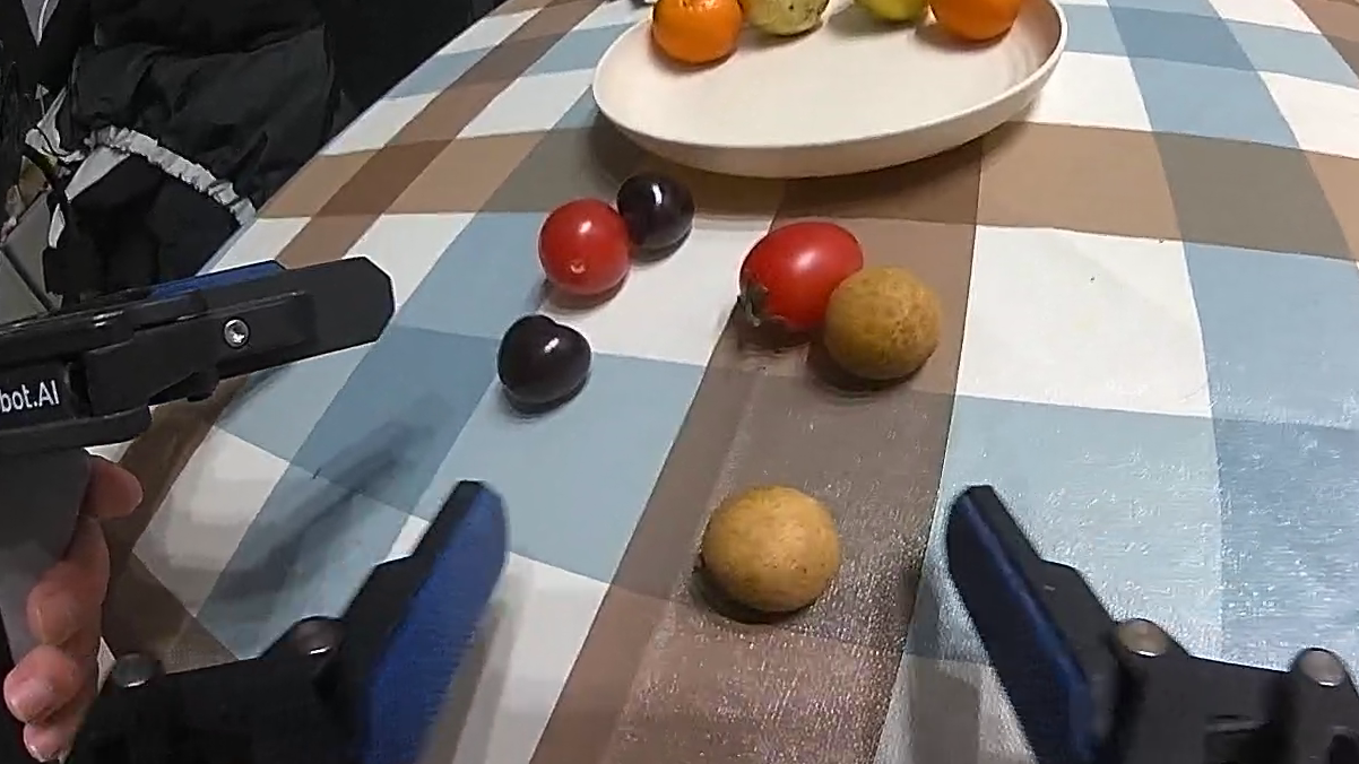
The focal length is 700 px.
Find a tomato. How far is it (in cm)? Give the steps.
Location: (794, 266)
Edges: (755, 328), (831, 224)
Span in pixels = √((831 - 755)² + (328 - 224)²) = 129 px
Physical span ≈ 3.3 cm
Depth = focal length × physical span / span in pixels = 700 × 3.3 / 129 = 17.9 cm
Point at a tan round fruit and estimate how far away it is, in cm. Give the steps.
Location: (769, 540)
Edges: (711, 518), (832, 578)
Span in pixels = √((832 - 711)² + (578 - 518)²) = 135 px
Physical span ≈ 2.6 cm
Depth = focal length × physical span / span in pixels = 700 × 2.6 / 135 = 13.5 cm
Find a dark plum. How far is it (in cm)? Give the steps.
Location: (543, 357)
Edges: (499, 346), (582, 385)
Span in pixels = √((582 - 499)² + (385 - 346)²) = 92 px
Physical span ≈ 2.5 cm
Depth = focal length × physical span / span in pixels = 700 × 2.5 / 92 = 19.0 cm
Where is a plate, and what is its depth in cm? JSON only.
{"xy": [863, 92], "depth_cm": 26.6}
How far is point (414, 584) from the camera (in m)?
0.083
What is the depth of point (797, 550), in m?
0.122
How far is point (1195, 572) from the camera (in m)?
0.113
